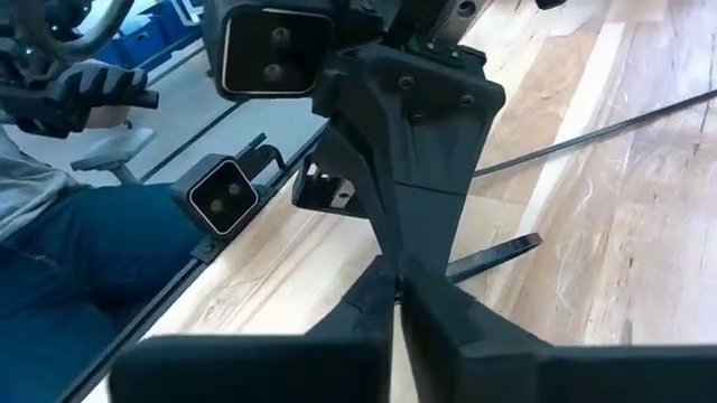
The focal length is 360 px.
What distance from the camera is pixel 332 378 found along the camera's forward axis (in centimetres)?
3.6

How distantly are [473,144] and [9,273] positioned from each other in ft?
2.160

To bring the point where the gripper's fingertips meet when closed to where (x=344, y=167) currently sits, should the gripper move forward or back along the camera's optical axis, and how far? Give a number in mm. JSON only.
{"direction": "forward", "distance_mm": 49}

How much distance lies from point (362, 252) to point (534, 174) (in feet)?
0.411

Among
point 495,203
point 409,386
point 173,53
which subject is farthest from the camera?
point 173,53

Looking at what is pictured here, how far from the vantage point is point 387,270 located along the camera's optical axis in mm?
92

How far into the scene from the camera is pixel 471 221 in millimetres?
227

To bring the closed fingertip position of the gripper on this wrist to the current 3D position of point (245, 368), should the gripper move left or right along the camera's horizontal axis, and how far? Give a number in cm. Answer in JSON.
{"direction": "left", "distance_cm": 2.2}

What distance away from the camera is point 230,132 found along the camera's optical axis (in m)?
1.913

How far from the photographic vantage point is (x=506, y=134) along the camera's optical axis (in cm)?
27.5

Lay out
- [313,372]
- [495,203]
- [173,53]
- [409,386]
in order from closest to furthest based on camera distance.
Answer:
[313,372] → [409,386] → [495,203] → [173,53]

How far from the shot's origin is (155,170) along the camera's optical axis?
71.67 inches

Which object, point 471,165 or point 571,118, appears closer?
point 471,165

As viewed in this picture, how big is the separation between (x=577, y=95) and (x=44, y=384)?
2.026 ft

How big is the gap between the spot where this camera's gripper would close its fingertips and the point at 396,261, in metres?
0.009

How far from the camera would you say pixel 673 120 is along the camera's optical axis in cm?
23.7

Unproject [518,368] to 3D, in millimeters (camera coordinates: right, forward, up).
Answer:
(18, 42, -19)

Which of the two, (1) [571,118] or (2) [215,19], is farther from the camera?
(1) [571,118]

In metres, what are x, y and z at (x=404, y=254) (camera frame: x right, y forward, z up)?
(0.013, 0.106, -0.014)

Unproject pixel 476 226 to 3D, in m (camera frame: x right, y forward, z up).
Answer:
(0.071, 0.222, -0.013)

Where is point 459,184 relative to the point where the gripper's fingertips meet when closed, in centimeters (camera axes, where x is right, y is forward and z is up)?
(2.6, 2.3, 2.6)

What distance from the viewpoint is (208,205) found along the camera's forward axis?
0.255m

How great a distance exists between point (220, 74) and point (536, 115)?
0.235 m

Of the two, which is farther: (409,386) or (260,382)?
(409,386)

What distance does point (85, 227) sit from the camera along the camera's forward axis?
0.562 meters

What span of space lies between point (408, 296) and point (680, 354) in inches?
2.23

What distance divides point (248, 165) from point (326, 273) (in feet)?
0.362
